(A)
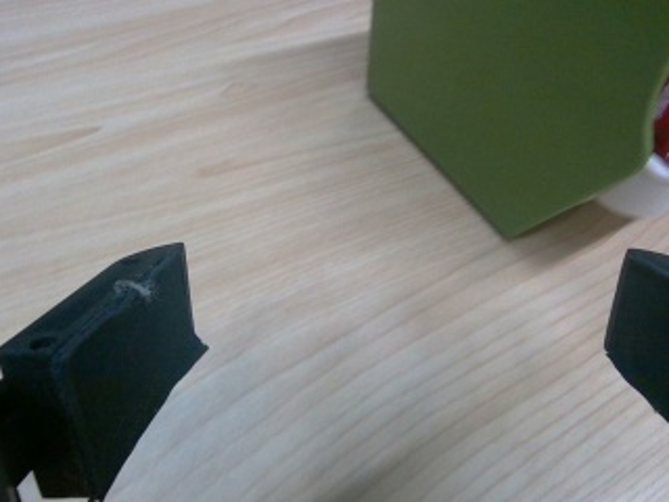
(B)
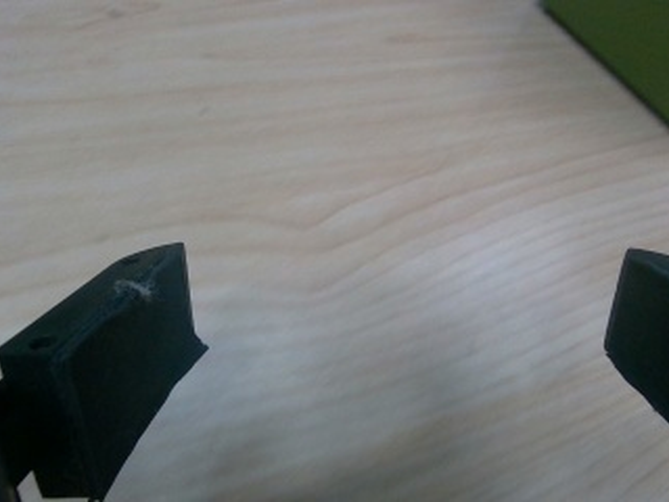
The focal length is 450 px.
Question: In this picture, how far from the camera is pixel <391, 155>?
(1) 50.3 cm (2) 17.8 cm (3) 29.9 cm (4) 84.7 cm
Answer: 2

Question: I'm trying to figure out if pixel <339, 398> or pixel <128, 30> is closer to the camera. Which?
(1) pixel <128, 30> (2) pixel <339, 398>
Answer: 2

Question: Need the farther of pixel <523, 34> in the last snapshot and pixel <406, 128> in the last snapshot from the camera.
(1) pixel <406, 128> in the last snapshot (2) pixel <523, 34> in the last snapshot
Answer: 2

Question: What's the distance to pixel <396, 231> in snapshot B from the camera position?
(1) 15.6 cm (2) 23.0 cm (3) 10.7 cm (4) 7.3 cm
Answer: 1

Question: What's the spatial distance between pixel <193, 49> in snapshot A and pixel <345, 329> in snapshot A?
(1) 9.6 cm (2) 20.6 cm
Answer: 2

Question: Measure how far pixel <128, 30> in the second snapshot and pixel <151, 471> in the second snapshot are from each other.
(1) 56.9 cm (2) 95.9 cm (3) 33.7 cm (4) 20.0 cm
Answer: 4

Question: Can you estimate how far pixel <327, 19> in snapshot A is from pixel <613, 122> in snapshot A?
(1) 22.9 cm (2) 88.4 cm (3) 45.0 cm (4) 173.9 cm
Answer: 1

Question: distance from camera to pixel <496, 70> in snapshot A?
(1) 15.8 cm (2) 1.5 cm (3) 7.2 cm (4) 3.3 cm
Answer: 1

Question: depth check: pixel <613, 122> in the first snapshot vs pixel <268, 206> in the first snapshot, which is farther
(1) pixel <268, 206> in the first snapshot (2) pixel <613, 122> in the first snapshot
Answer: 1

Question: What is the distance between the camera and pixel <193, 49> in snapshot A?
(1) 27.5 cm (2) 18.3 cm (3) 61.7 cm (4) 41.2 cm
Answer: 1

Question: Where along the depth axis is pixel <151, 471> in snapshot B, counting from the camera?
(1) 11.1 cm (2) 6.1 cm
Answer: 1

